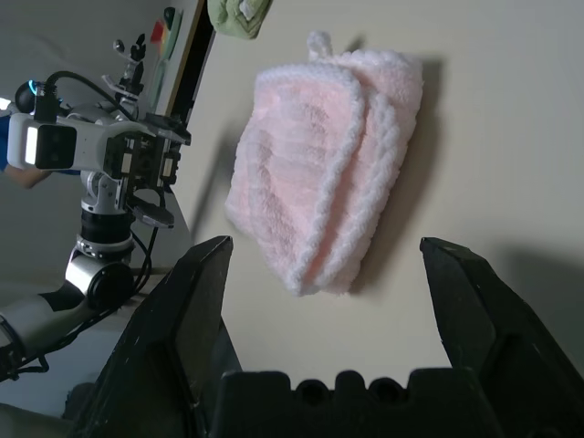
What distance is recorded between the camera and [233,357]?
29.5 cm

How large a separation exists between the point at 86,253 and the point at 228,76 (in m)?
0.339

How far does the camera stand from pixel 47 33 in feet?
5.867

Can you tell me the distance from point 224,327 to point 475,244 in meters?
0.245

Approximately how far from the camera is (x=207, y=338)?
9.6cm

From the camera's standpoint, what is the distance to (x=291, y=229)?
0.574 feet

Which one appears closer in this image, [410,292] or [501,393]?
[501,393]

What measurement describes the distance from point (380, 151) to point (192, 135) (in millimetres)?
553

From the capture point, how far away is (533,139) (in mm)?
127

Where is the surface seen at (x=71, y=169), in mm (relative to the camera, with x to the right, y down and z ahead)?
(-199, -45, 331)

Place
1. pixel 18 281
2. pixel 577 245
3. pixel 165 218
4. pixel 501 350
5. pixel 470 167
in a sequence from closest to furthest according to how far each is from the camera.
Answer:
pixel 501 350 → pixel 577 245 → pixel 470 167 → pixel 165 218 → pixel 18 281

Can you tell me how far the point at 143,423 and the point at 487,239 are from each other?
126 millimetres

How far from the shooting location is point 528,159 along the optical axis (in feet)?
0.416

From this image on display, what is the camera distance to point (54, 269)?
2.183 m

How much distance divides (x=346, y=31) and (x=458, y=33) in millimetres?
109

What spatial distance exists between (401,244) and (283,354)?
0.114 m

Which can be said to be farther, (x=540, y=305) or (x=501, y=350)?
(x=540, y=305)

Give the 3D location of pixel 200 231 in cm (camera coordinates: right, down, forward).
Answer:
(-11.0, 1.7, 46.1)

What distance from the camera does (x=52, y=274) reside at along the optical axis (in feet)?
7.172

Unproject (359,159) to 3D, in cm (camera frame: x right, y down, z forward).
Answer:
(3.1, -2.5, 14.9)

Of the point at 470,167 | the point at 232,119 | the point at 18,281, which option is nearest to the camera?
the point at 470,167

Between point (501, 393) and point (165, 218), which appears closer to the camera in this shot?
point (501, 393)

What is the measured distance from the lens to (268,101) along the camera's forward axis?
0.766 ft
